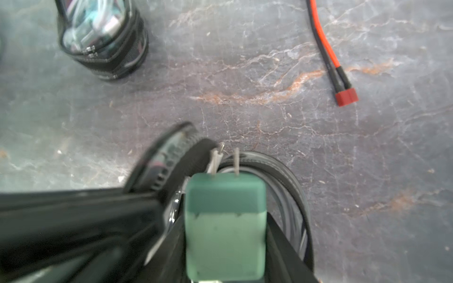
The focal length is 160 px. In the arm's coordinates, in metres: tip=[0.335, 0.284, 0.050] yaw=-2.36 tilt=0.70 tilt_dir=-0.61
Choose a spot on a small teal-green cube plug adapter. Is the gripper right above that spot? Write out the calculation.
Small teal-green cube plug adapter: at (225, 245)
Spot straight below the gripper: (223, 227)
Offset right in the picture ≈ 0.004 m
Offset up in the picture ≈ -0.002 m
Picture right, in the arm's axes = (cos(yaw), sin(yaw)) = (cos(-2.36), sin(-2.36)) = (-0.710, -0.704)
Picture up, in the arm's axes = (-sin(yaw), cos(yaw)) = (0.704, -0.710)
Move = offset right × picture right + offset up × picture up = 0.004 × (-0.710, -0.704) + (-0.002) × (0.704, -0.710) = (-0.004, -0.001) m
Target = tip + move = (0.335, 0.284) + (-0.004, -0.001) = (0.331, 0.283) m
Distance to move = √((-0.004)² + (-0.001)²) = 0.004 m
Lined up (within 0.02 m)? 0.004 < 0.02, so yes
